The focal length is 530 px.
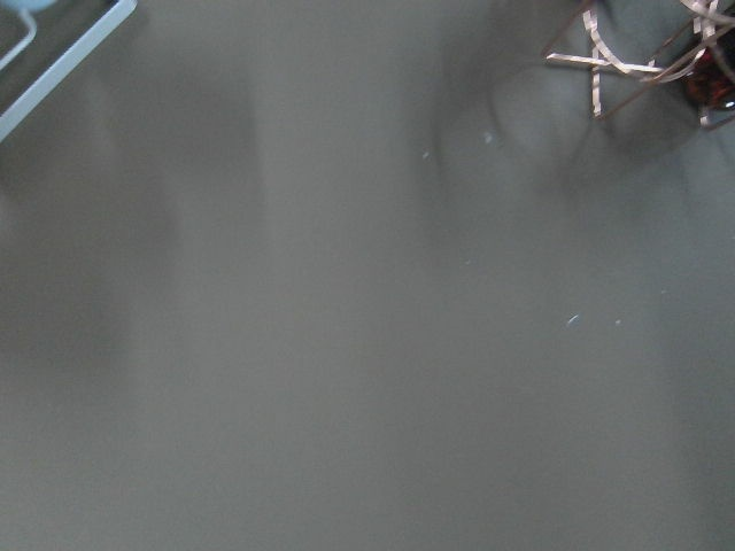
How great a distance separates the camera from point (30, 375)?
12.63 inches

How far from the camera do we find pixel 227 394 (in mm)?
339

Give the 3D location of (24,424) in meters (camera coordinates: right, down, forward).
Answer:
(-0.203, 0.086, 0.315)

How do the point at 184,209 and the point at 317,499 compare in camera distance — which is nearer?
the point at 317,499

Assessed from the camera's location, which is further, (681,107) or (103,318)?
(681,107)

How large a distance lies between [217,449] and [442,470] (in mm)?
144

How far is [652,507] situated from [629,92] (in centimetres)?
32.5

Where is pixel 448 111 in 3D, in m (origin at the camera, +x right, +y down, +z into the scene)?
(0.062, -0.129, 0.415)

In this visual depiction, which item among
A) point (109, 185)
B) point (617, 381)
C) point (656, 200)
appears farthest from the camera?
point (656, 200)

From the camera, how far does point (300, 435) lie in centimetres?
34.0

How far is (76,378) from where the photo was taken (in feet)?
1.07

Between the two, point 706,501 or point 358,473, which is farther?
point 706,501

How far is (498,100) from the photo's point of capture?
424 millimetres

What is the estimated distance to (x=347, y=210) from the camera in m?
0.38

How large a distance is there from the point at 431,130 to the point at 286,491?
0.905 feet

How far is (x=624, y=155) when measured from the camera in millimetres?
432

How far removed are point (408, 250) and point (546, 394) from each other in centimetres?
14.0

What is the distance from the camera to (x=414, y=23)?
1.404 ft

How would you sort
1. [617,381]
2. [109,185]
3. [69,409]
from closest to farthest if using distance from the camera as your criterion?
[69,409], [109,185], [617,381]

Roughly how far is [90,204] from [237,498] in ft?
0.69

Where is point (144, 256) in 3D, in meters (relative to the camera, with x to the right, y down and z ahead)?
(-0.147, -0.014, 0.350)

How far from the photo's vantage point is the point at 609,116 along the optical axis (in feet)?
1.44

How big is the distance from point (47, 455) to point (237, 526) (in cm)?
11.9
